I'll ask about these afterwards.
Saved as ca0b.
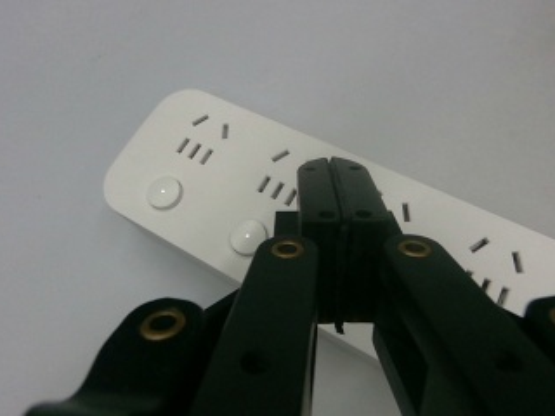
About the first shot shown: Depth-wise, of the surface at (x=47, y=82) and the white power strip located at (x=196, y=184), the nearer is the white power strip located at (x=196, y=184).
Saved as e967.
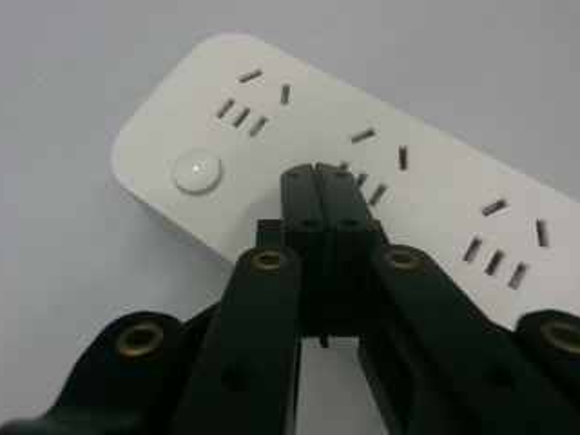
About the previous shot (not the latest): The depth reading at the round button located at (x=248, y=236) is 148 millimetres.
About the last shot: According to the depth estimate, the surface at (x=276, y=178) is 118 millimetres from the camera.
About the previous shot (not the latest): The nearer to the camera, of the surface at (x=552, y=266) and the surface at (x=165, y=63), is the surface at (x=552, y=266).
